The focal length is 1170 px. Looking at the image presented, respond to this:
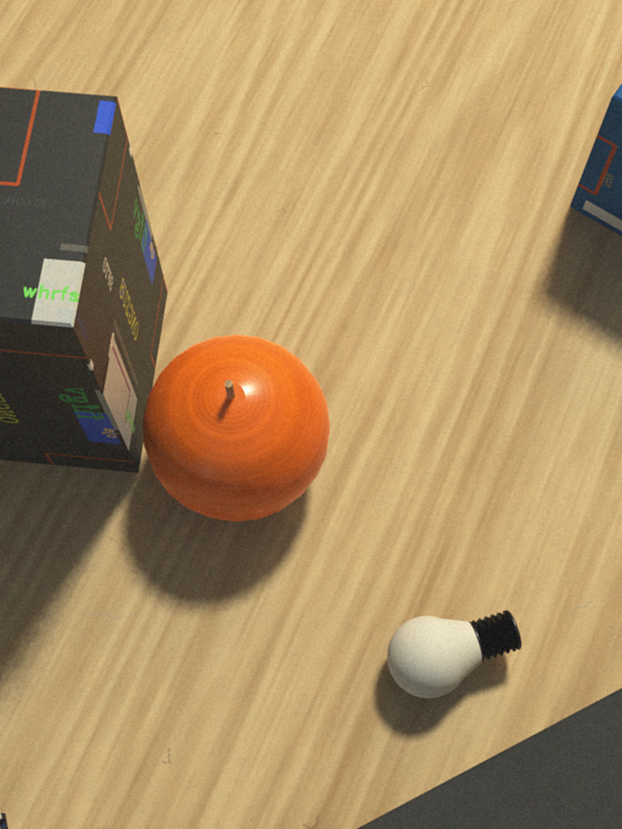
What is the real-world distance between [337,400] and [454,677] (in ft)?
0.36

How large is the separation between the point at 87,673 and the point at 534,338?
0.20 metres

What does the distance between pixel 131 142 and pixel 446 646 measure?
9.33 inches

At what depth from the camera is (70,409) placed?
364mm

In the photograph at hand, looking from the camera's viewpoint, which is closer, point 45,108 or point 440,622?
point 45,108

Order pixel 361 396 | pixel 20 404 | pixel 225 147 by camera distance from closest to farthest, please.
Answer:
pixel 20 404
pixel 361 396
pixel 225 147

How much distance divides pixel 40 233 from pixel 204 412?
0.266 feet

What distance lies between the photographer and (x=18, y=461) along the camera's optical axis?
421mm

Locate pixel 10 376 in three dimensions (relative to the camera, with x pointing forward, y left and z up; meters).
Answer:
(0.343, 0.088, 0.011)

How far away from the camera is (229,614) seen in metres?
0.40

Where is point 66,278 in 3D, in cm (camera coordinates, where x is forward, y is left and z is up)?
(31.0, 6.5, 3.6)

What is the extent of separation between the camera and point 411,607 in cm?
40.2

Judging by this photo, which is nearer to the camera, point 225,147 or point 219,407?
point 219,407

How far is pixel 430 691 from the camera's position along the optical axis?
1.224ft

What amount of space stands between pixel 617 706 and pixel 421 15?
0.29 metres

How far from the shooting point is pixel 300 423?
37.3 centimetres

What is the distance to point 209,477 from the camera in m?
0.37

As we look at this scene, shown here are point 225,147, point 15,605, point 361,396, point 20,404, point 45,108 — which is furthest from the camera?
point 225,147

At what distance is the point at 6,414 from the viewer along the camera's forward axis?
1.226ft

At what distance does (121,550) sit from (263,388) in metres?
0.09

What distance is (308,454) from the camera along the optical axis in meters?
0.38

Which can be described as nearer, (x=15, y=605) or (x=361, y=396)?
(x=15, y=605)

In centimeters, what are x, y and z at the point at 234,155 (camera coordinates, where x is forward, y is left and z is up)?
(46.7, 3.1, 10.4)
